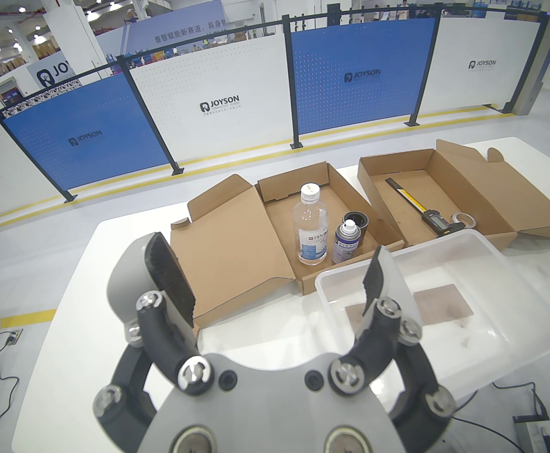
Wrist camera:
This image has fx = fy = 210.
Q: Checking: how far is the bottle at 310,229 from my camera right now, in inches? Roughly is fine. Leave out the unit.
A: 14
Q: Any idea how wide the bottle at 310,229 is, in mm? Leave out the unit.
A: 62
